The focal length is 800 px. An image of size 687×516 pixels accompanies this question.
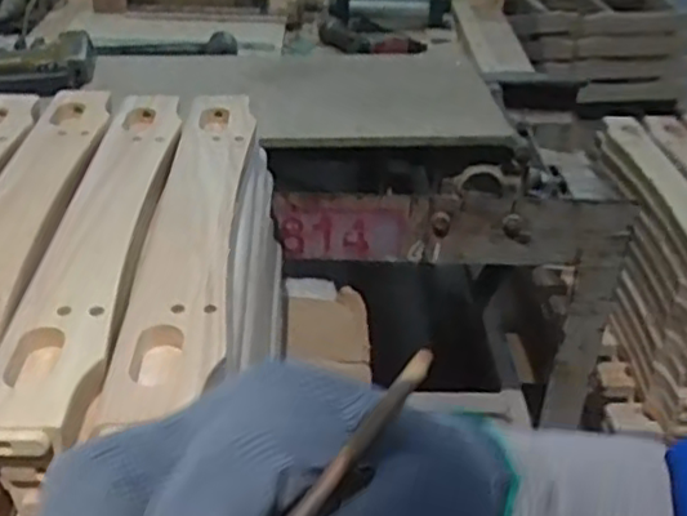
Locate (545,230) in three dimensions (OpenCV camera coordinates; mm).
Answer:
(270, -37, 1085)

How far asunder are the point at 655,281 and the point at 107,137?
2.699ft

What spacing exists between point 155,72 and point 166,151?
1.823ft

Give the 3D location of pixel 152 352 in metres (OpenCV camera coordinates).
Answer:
(-0.128, 0.064, 0.532)

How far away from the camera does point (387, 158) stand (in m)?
1.180

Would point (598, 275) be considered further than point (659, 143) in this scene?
No

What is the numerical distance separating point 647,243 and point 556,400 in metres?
0.269

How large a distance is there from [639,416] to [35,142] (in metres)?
1.055

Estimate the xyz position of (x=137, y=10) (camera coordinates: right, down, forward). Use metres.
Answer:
(-0.491, -0.588, 1.889)

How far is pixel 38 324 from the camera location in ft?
1.772

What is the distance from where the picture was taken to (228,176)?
73.0 centimetres

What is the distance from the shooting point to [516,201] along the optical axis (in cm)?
106.4

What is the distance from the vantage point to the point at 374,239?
3.574 feet

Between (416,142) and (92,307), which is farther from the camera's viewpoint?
(416,142)

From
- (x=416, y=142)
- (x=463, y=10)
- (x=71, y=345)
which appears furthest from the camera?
(x=463, y=10)

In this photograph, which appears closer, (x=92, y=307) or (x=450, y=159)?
(x=92, y=307)

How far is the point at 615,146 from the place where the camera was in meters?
1.505

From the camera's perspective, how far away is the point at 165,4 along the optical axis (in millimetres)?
1880

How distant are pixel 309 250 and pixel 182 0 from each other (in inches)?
41.82

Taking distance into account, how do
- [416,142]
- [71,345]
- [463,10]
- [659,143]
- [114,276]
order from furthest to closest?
1. [463,10]
2. [659,143]
3. [416,142]
4. [114,276]
5. [71,345]

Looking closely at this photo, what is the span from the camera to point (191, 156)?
2.475ft

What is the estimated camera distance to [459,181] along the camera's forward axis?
1061mm

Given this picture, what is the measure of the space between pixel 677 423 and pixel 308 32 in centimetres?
117.8
